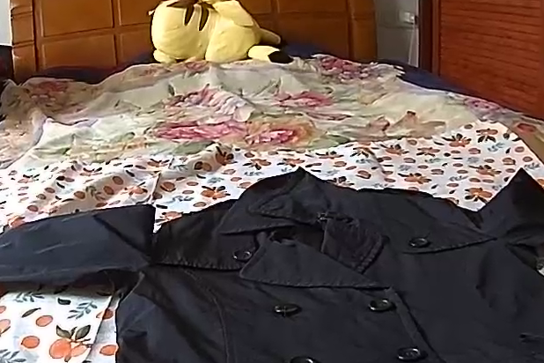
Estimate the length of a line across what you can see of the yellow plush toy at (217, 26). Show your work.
Actual span ~ 36.7 cm
Edge pixels: (151, 26), (260, 26)
Span in pixels = 260 - 151 = 109 px
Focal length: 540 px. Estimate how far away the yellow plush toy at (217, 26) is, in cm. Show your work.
Distance = focal length * actual span / span in pixels = 540 * 36.7 / 109 = 181.8 cm
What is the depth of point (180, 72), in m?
1.682
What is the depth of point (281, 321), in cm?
49.1
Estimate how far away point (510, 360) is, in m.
0.385
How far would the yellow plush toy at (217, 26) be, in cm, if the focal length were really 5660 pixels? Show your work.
Distance = focal length * actual span / span in pixels = 5660 * 36.7 / 109 = 1905.7 cm
